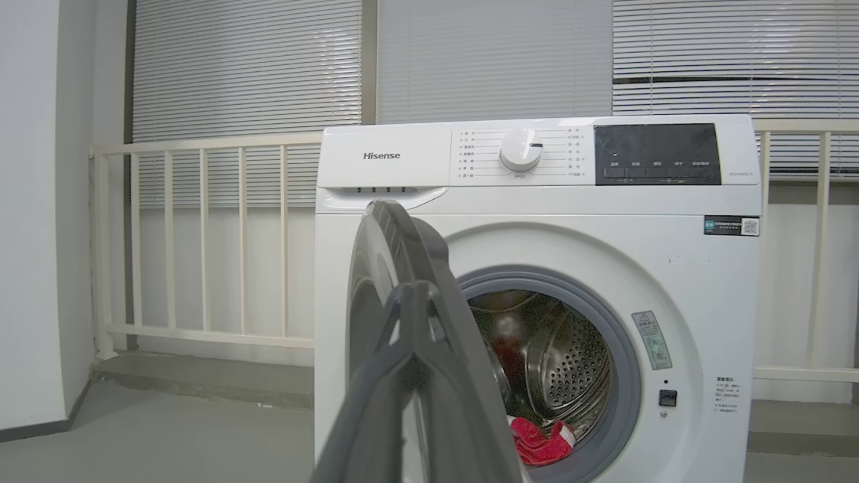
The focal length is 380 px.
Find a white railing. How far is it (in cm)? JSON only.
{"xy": [771, 127], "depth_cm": 93.9}
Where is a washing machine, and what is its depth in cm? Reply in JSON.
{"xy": [590, 211], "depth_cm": 48.2}
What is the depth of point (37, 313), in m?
1.008
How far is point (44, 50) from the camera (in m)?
0.998
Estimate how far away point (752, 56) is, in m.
1.035
